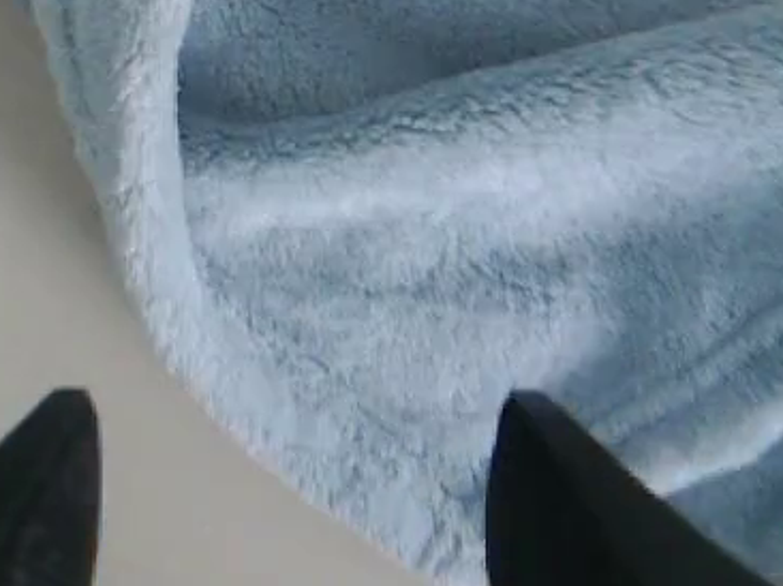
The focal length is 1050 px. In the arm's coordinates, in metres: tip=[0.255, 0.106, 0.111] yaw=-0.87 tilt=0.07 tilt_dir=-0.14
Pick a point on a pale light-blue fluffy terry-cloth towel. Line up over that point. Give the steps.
Pale light-blue fluffy terry-cloth towel: pixel (448, 129)
Where the gripper would land: (275, 208)
Offset right in the picture ≈ 0.033 m
Offset up in the picture ≈ 0.016 m
Picture right, in the arm's axes = (cos(yaw), sin(yaw)) = (cos(-0.87), sin(-0.87)) = (0.645, -0.764)
Picture up, in the arm's axes = (-sin(yaw), cos(yaw)) = (0.764, 0.645)
Move = offset right × picture right + offset up × picture up = 0.033 × (0.645, -0.764) + 0.016 × (0.764, 0.645) = (0.034, -0.015) m
Target = tip + move = (0.255, 0.106) + (0.034, -0.015) = (0.289, 0.091) m
Distance to move = √(0.034² + (-0.015)²) = 0.037 m
Lined up to begin with (within 0.02 m)? 0.037 ≥ 0.02, so no
